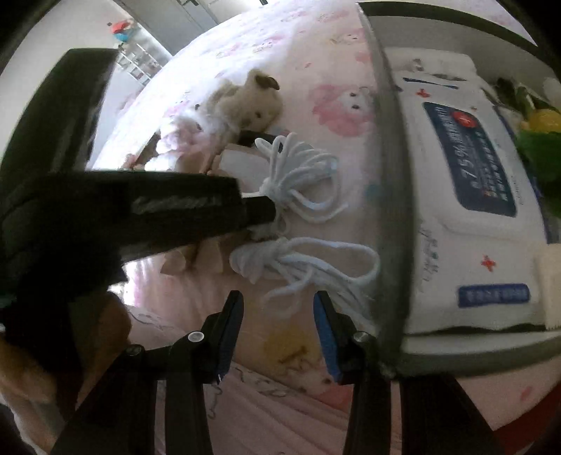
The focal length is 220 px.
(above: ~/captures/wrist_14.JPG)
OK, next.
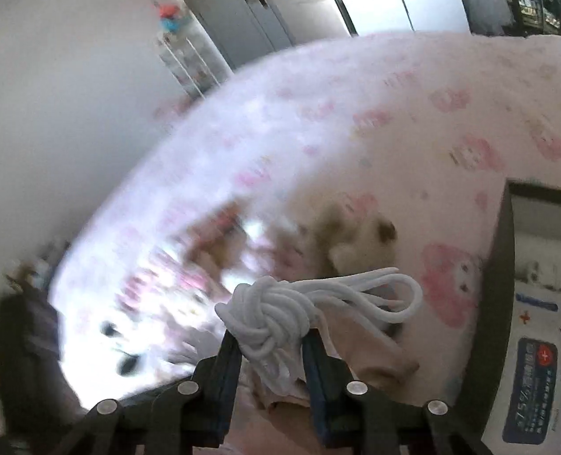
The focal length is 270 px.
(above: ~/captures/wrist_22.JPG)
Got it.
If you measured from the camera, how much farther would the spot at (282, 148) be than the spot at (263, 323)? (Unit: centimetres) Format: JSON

{"value_cm": 41.4}

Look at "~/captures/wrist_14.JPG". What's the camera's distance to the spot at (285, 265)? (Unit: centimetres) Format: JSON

{"value_cm": 13.5}

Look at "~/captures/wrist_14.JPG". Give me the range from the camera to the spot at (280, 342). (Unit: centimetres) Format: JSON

{"value_cm": 14.5}

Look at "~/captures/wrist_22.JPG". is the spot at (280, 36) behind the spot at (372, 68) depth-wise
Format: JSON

{"value": true}

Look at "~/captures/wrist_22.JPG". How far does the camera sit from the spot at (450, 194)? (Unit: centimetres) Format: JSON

{"value_cm": 29.2}

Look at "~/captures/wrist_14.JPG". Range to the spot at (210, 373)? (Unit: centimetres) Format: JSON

{"value_cm": 6.4}

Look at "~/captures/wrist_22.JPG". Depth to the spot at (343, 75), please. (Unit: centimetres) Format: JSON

{"value_cm": 68.0}

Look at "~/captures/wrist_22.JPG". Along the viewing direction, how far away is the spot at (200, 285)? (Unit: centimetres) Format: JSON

{"value_cm": 31.8}

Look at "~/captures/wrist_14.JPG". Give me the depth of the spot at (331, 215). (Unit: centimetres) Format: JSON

{"value_cm": 14.8}

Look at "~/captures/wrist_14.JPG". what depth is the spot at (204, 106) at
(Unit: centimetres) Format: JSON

{"value_cm": 20.2}

